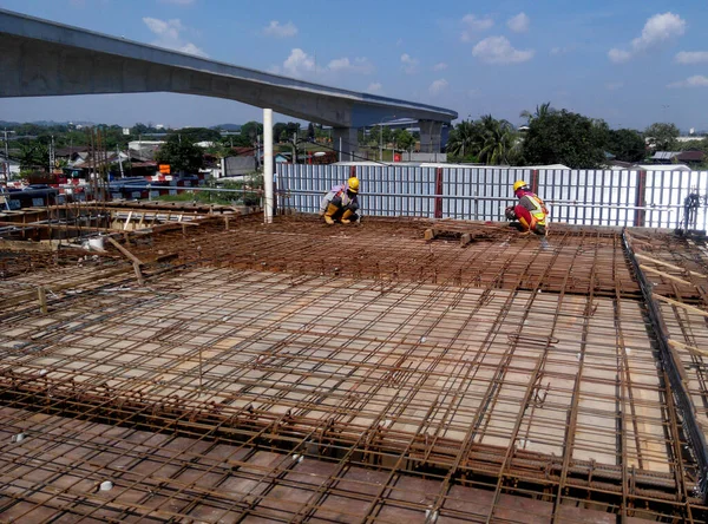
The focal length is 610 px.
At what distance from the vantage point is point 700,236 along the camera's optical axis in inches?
401

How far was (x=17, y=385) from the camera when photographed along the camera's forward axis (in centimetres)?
429

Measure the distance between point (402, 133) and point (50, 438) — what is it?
70.6 metres

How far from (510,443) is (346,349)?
1.89 m

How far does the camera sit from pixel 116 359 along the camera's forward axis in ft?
16.2

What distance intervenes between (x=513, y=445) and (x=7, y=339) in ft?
13.8

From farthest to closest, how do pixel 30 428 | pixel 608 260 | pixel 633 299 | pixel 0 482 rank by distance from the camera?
pixel 608 260
pixel 633 299
pixel 30 428
pixel 0 482

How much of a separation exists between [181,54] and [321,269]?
13.0m

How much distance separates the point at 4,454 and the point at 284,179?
51.7 ft

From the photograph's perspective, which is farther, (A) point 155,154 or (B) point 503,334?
(A) point 155,154

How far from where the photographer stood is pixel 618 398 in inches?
155

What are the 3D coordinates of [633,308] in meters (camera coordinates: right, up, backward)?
(2.89, -0.48, -6.32)

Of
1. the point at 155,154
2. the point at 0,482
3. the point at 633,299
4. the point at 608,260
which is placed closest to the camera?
the point at 0,482

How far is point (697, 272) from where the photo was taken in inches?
297

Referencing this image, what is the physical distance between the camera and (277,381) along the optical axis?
4.45 m

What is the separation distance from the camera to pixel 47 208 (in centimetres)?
1124

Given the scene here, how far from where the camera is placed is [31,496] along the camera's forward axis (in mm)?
3049

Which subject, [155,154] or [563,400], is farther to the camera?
[155,154]

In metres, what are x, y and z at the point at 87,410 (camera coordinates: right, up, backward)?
(-1.75, -0.97, -4.02)

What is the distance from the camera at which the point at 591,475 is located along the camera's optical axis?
311 cm

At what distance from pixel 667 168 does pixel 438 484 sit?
19530mm

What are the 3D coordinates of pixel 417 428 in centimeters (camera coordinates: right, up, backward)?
(38, -101, -371)

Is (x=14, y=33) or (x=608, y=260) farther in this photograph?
(x=14, y=33)
